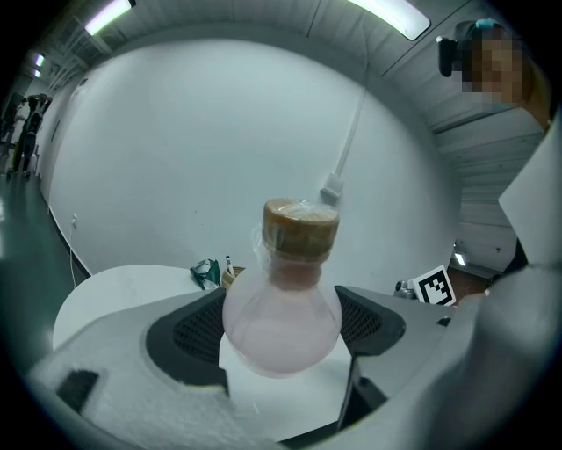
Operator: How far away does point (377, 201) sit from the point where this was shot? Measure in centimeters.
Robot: 64.4 centimeters
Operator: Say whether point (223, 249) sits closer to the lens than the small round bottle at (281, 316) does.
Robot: No
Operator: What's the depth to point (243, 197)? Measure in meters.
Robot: 0.551 meters
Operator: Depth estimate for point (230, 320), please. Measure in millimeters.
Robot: 62 millimeters
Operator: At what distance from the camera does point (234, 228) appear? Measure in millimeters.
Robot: 555 millimeters
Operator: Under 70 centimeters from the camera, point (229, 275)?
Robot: Yes
